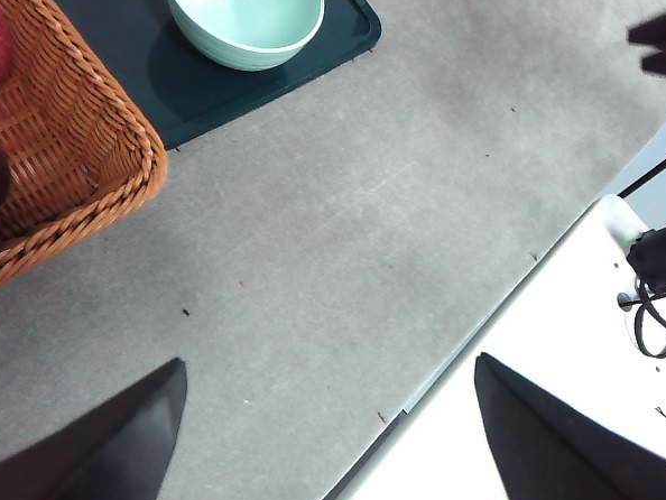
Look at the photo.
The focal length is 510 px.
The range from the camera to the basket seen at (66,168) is 33.4 centimeters.
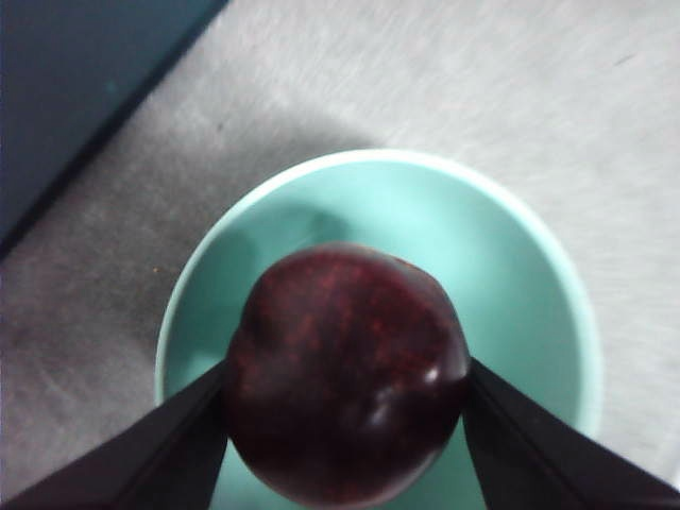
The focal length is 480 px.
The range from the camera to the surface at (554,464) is 7.5 centimeters.
